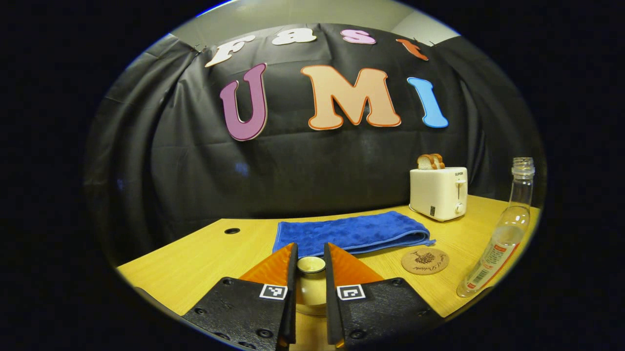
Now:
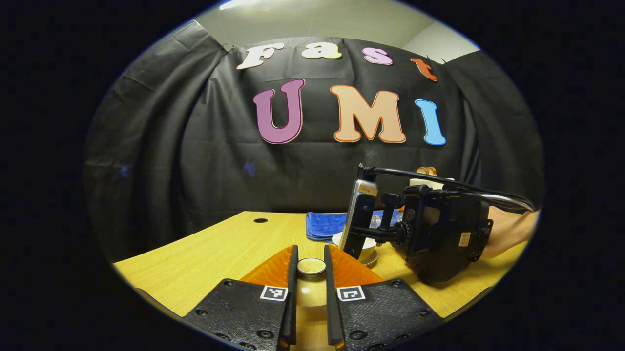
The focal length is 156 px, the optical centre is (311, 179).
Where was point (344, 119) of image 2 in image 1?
[321, 103]
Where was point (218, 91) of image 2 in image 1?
[186, 92]
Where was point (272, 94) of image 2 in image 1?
[236, 86]
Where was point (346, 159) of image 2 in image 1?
[328, 151]
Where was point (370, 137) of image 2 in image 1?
[355, 121]
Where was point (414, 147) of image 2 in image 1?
[412, 131]
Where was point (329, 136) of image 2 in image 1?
[304, 124]
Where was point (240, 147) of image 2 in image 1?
[209, 148]
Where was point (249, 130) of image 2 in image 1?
[217, 129]
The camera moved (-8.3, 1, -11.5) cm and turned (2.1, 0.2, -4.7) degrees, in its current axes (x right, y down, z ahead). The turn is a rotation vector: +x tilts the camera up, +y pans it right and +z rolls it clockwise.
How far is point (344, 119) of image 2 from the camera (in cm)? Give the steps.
In image 1: (321, 103)
Lens distortion: too large to triangulate
Estimated depth ~ 61.5 cm
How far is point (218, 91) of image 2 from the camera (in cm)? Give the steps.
In image 1: (186, 92)
Lens distortion: too large to triangulate
Estimated depth ~ 58.5 cm
